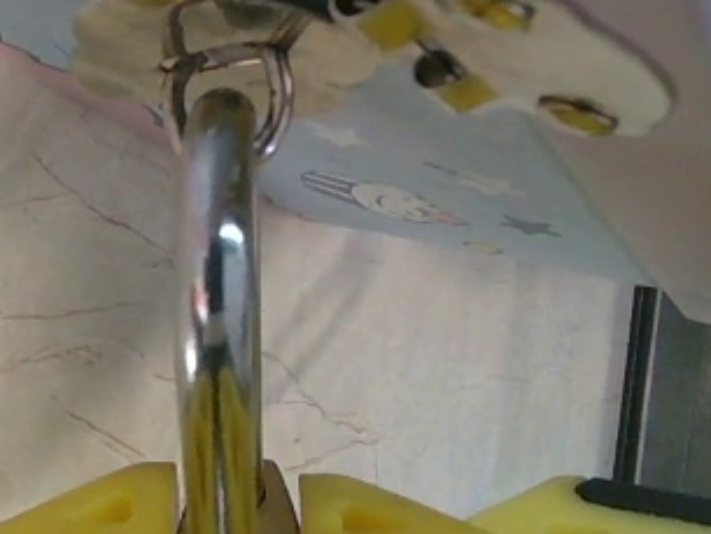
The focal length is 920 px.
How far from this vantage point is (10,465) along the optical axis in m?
0.107

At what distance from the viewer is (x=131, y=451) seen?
0.125 metres

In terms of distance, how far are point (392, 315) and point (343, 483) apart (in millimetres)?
95

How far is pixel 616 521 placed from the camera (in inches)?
5.43

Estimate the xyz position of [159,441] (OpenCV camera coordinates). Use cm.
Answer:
(-2.8, 2.5, 12.9)

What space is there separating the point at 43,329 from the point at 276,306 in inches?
1.87

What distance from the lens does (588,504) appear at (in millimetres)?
140

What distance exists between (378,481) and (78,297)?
0.097m

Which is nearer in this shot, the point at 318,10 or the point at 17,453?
the point at 318,10

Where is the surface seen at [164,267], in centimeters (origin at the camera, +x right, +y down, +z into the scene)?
(-2.6, 0.0, 12.3)

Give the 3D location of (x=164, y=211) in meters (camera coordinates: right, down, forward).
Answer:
(-0.026, -0.007, 0.121)

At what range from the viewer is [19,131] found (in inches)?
3.85

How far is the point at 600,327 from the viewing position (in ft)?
1.001

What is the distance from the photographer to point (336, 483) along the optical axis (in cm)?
8.9

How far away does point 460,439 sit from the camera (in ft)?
0.730

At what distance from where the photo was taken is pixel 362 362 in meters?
0.175

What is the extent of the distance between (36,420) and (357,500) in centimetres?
4.5

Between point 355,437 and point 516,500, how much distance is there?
0.152 feet

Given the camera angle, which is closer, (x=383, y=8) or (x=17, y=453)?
(x=383, y=8)

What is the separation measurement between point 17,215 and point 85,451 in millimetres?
34
